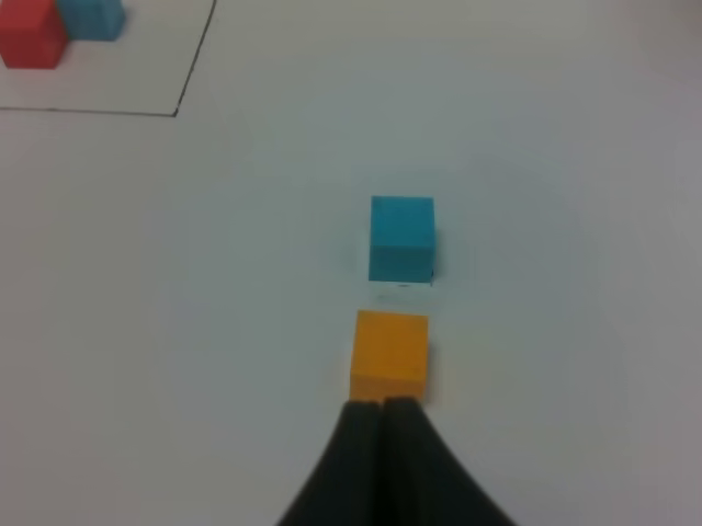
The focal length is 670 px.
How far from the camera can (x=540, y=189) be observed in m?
0.489

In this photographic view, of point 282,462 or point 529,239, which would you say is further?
point 529,239

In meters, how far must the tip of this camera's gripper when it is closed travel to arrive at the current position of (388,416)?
0.015

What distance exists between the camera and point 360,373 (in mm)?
355

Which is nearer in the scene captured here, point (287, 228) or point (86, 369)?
point (86, 369)

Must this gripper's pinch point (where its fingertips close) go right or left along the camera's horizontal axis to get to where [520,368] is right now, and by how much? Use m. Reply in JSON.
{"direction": "right", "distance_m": 0.097}

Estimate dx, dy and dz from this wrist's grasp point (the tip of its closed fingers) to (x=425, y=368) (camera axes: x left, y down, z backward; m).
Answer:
(-0.036, 0.026, -0.236)

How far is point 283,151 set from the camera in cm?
50.1

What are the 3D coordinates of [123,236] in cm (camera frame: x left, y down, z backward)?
(15.3, -1.9, -44.7)

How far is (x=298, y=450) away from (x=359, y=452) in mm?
279

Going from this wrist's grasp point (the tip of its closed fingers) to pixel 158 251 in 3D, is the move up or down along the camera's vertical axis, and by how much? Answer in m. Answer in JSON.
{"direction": "up", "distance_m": 0.038}

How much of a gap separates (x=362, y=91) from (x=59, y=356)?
30.7 centimetres

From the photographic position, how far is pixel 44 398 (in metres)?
0.374

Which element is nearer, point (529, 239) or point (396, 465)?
point (396, 465)

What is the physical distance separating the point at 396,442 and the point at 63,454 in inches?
12.25

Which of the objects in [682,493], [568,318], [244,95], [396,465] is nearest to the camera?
[396,465]

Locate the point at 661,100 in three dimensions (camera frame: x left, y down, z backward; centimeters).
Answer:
(-25.4, -13.5, -55.6)

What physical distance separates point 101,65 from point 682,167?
1.525 feet

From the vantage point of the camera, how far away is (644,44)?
0.603m

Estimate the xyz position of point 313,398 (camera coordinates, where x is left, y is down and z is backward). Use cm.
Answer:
(2.3, 7.7, -38.1)

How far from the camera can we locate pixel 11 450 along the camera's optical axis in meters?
0.356

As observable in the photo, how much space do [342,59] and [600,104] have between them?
216mm

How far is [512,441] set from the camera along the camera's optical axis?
37.0 cm

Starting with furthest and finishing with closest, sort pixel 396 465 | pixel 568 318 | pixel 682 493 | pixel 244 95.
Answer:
pixel 244 95, pixel 568 318, pixel 682 493, pixel 396 465

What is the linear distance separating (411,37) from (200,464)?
41.2 cm

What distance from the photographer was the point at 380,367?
355 mm

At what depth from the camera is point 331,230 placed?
456 mm
